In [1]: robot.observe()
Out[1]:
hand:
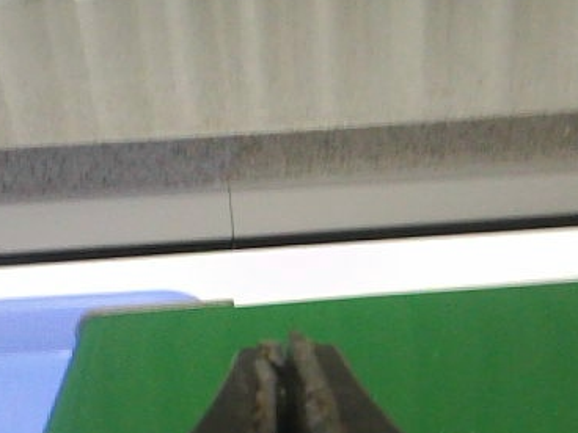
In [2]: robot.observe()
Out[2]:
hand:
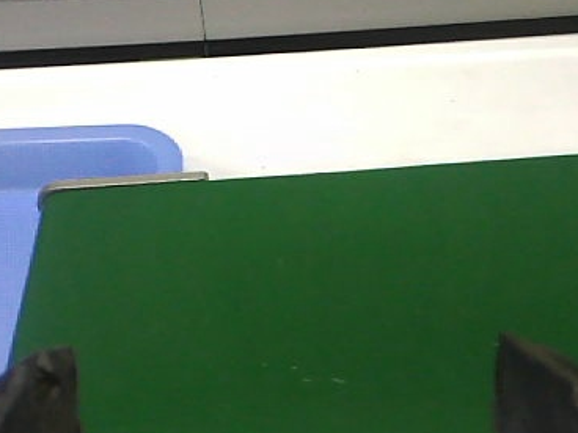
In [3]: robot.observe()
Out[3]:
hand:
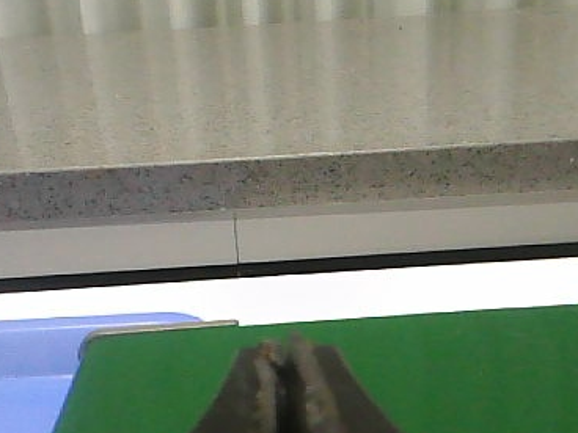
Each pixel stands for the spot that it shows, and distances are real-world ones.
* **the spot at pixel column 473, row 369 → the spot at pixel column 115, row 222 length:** 11.9 inches
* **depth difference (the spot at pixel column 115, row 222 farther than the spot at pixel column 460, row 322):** 7.1 inches
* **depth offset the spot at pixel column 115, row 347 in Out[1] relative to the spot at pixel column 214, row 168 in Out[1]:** -7.6 inches
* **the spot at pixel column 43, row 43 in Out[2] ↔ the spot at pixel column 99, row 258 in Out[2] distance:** 9.6 inches
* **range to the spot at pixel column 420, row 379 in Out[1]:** 12.6 inches
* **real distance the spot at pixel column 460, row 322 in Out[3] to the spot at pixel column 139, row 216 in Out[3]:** 10.4 inches
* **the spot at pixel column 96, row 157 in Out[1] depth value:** 21.0 inches
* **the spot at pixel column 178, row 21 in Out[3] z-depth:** 39.4 inches
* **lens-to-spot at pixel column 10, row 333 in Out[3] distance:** 17.7 inches
